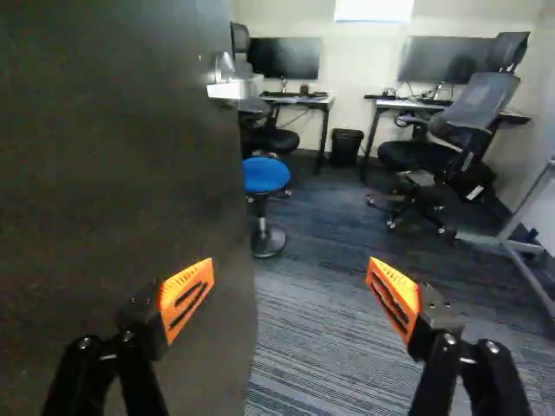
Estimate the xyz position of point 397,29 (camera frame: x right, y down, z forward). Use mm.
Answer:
(1074, -1799, 1945)

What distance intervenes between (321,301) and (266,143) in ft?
4.048

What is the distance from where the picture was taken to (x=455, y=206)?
1905mm

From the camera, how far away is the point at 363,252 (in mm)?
1397

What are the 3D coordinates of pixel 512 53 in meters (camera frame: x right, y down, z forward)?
(1.288, -0.928, 1.108)

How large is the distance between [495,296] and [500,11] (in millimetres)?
2437

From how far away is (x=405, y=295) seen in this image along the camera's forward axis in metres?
0.129

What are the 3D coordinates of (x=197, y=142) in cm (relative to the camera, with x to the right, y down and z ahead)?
(-12.6, -10.6, 29.5)

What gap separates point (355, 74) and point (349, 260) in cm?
205.3

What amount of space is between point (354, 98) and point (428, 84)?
72.1 cm

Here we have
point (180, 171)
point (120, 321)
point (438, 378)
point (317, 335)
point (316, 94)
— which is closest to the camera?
point (438, 378)

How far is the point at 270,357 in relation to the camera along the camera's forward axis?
2.892 feet

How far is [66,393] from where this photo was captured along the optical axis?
0.076 metres

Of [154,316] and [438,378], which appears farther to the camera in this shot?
[154,316]

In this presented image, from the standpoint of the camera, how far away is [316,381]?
0.815 metres

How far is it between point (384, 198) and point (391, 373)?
1.470m

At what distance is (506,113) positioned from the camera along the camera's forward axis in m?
1.693

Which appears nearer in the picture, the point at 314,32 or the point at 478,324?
the point at 478,324

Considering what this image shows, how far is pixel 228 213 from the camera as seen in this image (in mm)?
434

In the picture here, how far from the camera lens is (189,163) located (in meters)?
0.284

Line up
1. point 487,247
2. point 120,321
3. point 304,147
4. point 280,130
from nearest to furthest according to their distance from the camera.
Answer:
point 120,321 → point 487,247 → point 280,130 → point 304,147

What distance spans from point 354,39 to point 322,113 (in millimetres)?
754

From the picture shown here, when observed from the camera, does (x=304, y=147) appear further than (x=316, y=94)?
Yes
